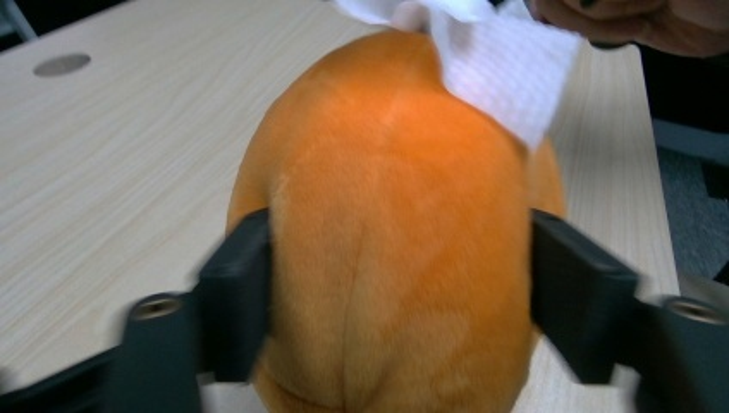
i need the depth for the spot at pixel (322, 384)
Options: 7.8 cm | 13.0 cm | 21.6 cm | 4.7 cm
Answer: 7.8 cm
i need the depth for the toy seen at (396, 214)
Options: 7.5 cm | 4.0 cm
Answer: 7.5 cm
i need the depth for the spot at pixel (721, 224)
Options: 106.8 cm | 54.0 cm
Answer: 106.8 cm
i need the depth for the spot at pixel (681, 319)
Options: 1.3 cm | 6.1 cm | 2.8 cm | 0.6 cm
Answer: 6.1 cm
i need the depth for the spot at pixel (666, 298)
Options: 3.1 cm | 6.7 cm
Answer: 6.7 cm
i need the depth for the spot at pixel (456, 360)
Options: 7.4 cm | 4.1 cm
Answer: 7.4 cm
